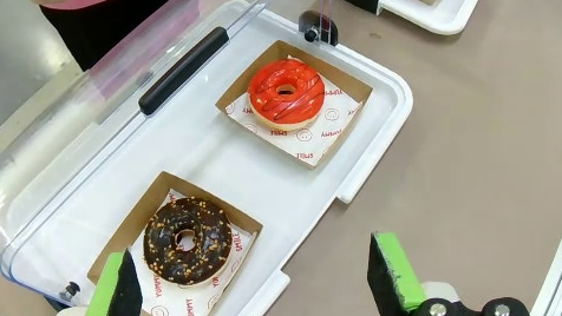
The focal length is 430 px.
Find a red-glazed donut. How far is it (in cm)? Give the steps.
Position in the image: (287, 89)
Edge pixels: (249, 94), (324, 94)
Size in the image = 324 - 249 = 75 px
Real size ≈ 8.8 cm
Distance from the camera = focal length × real size / size in the image = 430 × 8.8 / 75 = 50.5 cm
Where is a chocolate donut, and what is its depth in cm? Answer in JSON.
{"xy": [193, 215], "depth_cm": 42.4}
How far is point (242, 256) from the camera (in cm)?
42.5
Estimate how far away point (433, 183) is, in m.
0.46
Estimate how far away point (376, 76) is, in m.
0.51
